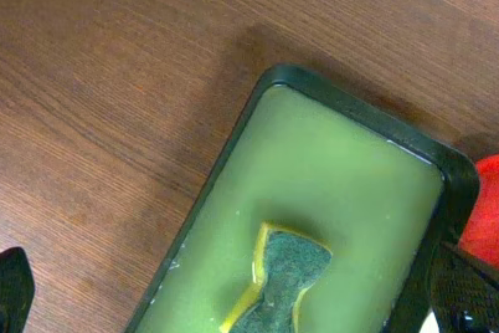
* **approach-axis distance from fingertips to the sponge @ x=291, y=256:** 15.9 cm
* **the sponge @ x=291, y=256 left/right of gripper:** Right
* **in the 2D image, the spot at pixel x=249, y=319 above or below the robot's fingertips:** Below
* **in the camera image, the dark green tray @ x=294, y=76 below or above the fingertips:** Above
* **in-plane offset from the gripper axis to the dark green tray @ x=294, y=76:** Right 5.1 cm; down 3.7 cm
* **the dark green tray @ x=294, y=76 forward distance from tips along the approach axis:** 24.4 cm
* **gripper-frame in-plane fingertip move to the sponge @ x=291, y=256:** Right 4.5 cm; down 15.1 cm
